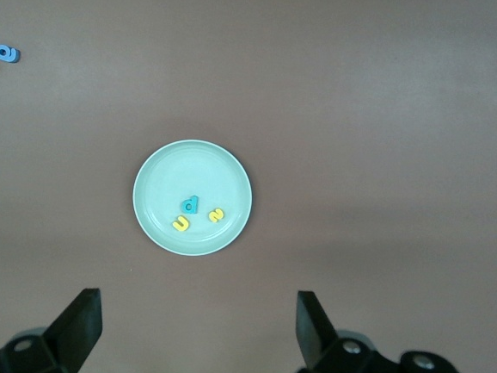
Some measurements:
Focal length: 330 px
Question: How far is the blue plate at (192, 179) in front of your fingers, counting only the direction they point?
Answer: 410 mm

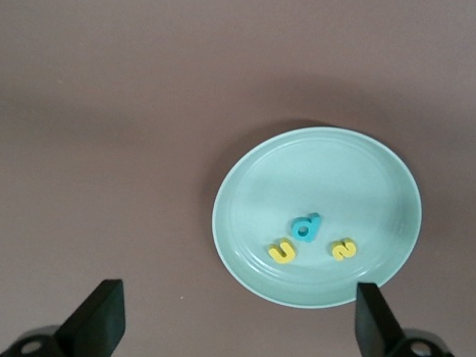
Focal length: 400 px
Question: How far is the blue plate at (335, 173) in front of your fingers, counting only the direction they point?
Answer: 215 mm

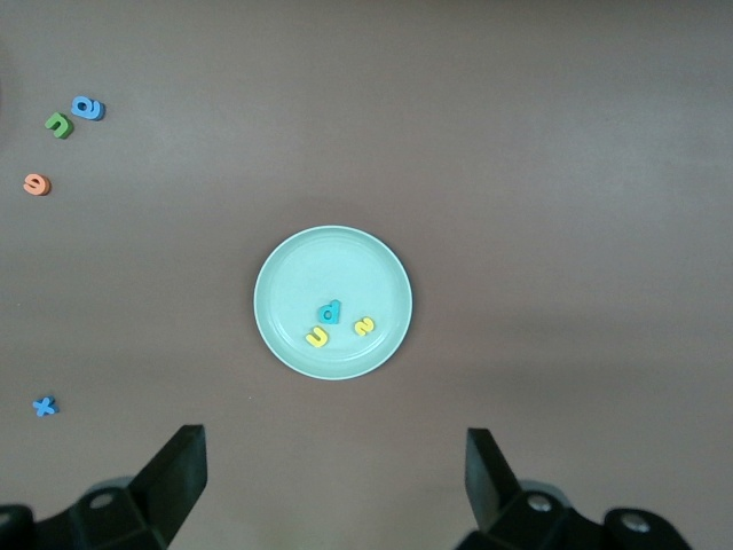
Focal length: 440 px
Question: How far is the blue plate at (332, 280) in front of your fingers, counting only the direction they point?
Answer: 410 mm

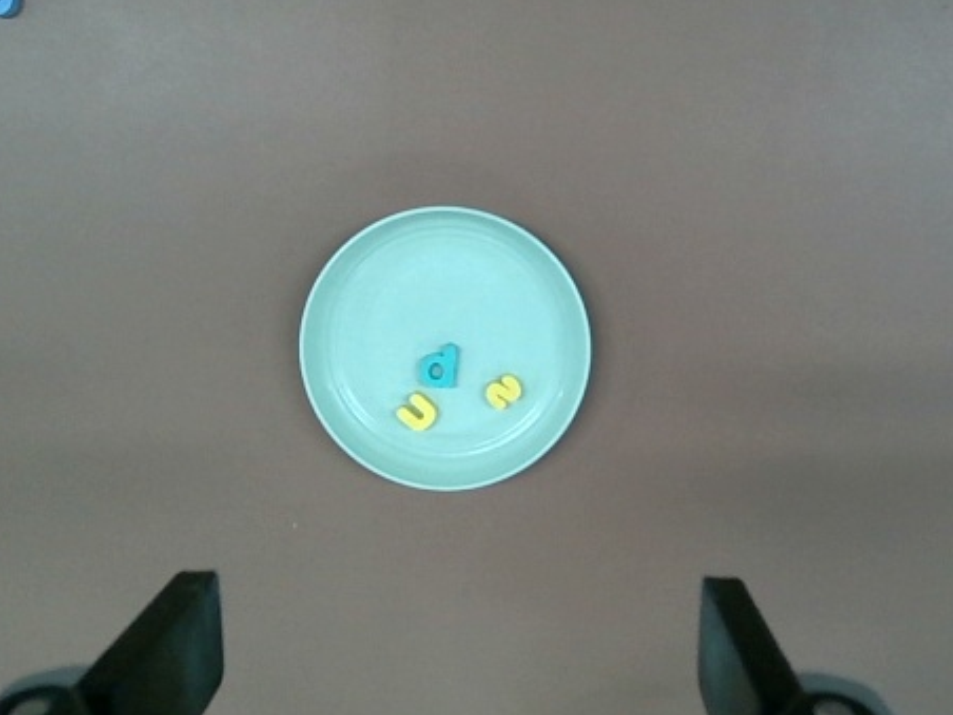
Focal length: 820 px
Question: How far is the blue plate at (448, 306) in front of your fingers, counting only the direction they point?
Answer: 411 mm

